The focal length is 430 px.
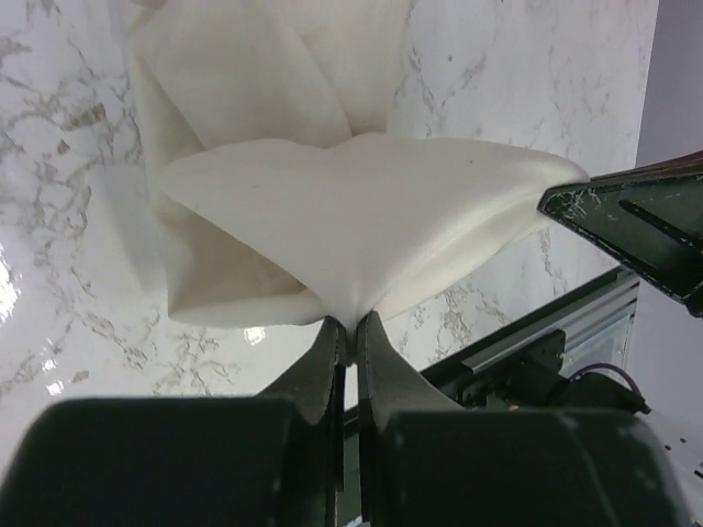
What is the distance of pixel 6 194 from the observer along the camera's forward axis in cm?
23.9

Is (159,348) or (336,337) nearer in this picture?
(336,337)

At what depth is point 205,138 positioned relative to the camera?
0.278 m

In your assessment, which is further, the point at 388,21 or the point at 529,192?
the point at 388,21

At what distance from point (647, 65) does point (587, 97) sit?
0.127m

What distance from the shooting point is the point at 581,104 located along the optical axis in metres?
0.489

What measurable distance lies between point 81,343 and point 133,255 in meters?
0.067

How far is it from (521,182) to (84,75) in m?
0.246

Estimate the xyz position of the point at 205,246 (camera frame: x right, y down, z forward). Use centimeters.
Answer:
(-10.2, -1.3, 29.0)

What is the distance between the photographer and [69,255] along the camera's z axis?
0.264 metres

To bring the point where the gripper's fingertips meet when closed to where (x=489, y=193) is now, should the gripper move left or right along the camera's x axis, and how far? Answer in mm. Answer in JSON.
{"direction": "right", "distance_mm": 61}

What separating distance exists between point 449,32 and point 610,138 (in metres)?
0.299

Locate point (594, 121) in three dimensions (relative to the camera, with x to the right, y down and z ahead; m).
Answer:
(0.284, -0.173, 0.511)

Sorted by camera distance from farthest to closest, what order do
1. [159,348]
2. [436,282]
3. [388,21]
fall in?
[388,21] → [159,348] → [436,282]

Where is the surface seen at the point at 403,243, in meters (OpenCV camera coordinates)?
(0.018, -0.009, 0.171)

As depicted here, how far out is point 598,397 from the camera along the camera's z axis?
0.457 metres

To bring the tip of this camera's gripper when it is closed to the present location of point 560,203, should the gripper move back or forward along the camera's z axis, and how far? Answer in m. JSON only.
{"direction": "forward", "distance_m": 0.069}

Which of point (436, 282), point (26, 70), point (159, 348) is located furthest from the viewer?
point (159, 348)

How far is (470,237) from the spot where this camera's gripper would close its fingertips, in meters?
0.084

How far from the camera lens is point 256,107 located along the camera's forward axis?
29.1cm

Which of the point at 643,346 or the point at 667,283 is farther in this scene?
the point at 643,346

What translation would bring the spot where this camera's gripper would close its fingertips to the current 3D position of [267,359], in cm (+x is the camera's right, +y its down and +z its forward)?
(-7.4, 6.1, 21.4)

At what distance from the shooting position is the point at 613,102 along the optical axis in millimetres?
521

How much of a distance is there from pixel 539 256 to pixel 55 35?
0.504 metres

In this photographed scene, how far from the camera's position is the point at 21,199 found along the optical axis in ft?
0.798

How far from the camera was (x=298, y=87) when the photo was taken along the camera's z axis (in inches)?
11.82

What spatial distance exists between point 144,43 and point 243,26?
0.198 ft
